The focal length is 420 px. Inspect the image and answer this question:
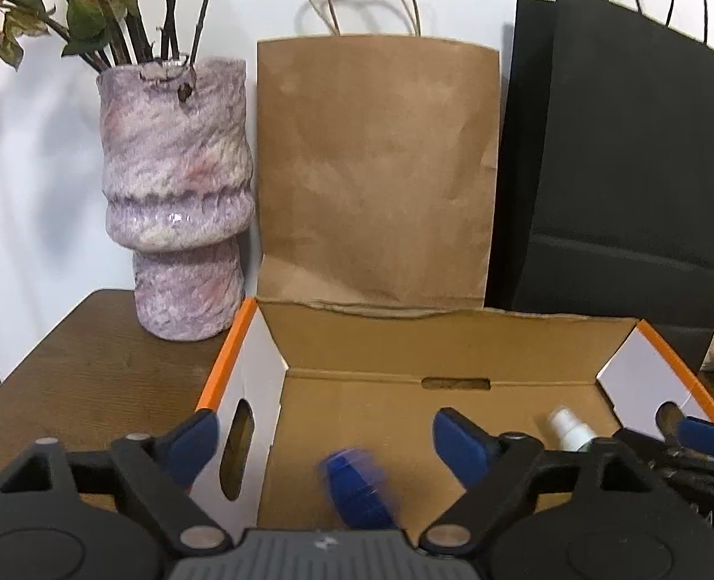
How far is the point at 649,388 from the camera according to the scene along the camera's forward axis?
0.896 ft

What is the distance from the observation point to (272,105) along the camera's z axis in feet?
1.08

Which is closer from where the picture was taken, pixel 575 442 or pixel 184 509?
pixel 184 509

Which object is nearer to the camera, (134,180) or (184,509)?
(184,509)

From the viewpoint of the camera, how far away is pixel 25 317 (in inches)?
19.68

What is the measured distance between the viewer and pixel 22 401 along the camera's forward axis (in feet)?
0.84

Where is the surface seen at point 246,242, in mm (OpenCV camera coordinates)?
(-106, -46, 392)

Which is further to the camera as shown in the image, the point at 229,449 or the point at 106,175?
the point at 106,175

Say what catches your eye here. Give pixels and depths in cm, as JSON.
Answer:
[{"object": "open orange-edged cardboard box", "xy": [442, 340], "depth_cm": 31.5}, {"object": "dark wooden bench", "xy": [93, 352], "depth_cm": 32.8}]

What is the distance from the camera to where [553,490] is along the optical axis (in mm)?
86

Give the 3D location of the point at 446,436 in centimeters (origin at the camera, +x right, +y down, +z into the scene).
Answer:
(3.0, 4.7, 12.9)

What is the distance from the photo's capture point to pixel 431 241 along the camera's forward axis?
1.128 ft

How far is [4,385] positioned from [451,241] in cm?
41.6

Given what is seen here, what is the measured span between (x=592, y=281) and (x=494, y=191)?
112mm

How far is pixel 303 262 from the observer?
37.6cm

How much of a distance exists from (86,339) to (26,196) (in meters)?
0.25

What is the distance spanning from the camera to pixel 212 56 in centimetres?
34.5

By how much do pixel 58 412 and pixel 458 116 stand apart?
39.5 centimetres
